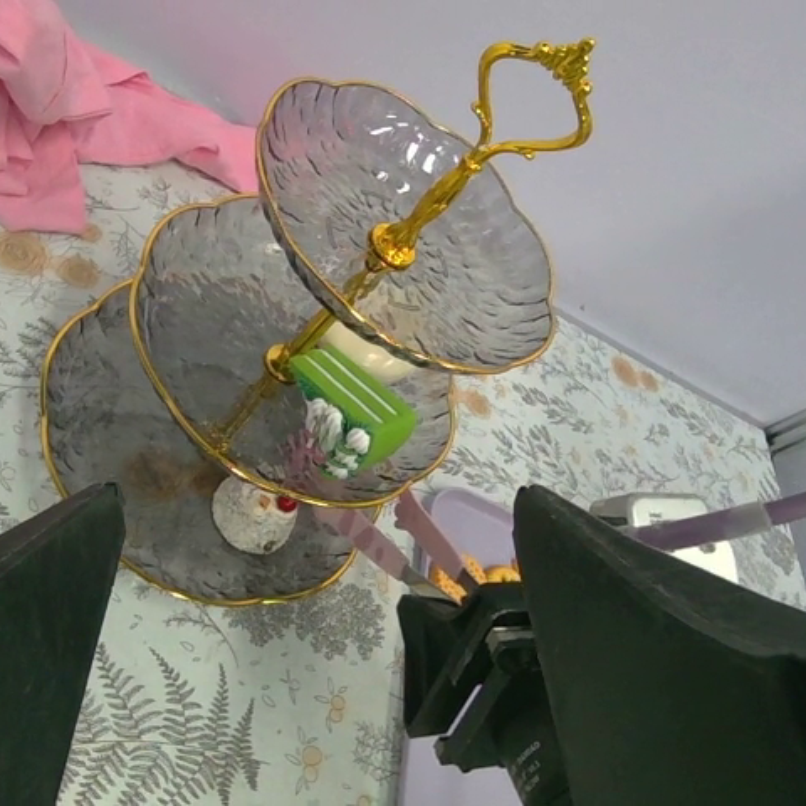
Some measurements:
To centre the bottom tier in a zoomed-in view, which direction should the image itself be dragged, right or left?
Right
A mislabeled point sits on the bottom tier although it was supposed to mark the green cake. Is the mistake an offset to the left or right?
Left
